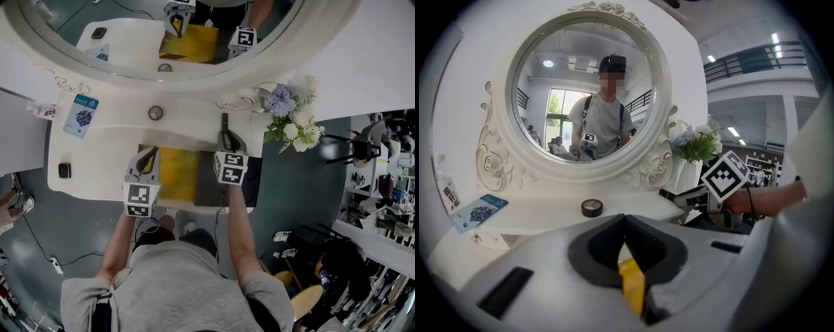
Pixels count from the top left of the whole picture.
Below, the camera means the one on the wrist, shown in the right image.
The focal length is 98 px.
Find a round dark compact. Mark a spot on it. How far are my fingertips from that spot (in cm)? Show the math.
Where the fingertips would meet: at (631, 211), depth ≈ 11.0 cm
Round dark compact: at (591, 207), depth ≈ 19.6 cm
Ahead = object depth − fingertip depth = 19.6 − 11.0 = 8.6 cm
Right of the fingertips ≈ -8.0 cm
Down from the fingertips ≈ 3.7 cm
Total distance = √(ahead² + right² + down²) = √(8.6² + (-8.0)² + 3.7²) = 12.3 cm
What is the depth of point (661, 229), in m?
0.068
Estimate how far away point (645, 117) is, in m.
0.303
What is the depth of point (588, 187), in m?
0.258
